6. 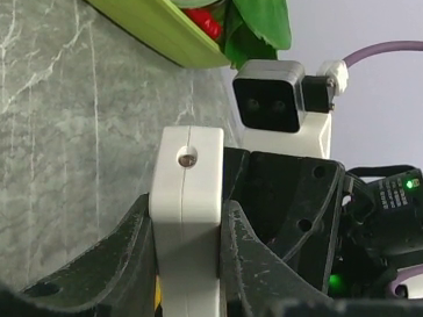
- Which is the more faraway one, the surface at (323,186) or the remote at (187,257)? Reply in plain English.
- I think the surface at (323,186).
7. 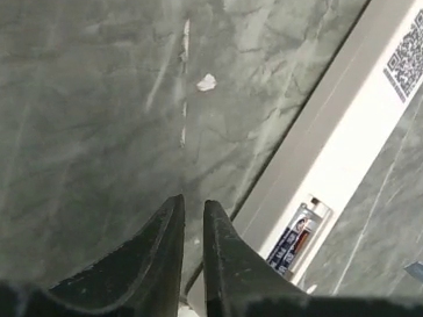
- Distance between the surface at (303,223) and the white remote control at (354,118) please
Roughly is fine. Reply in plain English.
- Around 44 millimeters, point to point.
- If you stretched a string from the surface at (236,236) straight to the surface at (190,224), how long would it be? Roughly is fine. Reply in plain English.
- About 59 millimeters apart.
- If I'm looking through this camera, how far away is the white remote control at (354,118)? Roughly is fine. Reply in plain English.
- Roughly 167 millimeters from the viewpoint.
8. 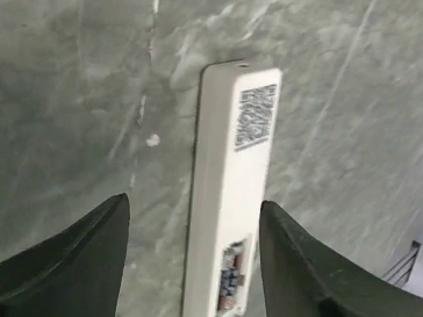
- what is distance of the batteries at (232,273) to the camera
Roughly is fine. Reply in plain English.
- It's roughly 243 millimeters from the lens.
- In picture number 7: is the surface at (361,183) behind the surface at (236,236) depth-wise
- yep
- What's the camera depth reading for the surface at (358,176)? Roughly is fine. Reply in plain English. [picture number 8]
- 404 millimeters.
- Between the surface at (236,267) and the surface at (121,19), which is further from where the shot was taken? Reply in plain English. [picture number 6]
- The surface at (121,19) is further away.
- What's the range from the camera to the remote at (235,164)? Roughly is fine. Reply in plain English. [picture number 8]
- Roughly 206 millimeters from the viewpoint.
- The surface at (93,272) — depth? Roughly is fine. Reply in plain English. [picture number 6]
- Estimated at 85 millimeters.
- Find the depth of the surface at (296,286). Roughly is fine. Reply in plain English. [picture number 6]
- I'd say 79 millimeters.
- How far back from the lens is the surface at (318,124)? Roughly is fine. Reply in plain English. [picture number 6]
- Estimated at 288 millimeters.
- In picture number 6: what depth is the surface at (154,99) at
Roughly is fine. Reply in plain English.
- The camera is 538 millimeters from the surface at (154,99).
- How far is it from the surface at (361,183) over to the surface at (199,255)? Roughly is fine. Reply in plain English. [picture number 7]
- 101 millimeters or so.
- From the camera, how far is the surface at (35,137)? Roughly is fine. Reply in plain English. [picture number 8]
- 149 millimeters.
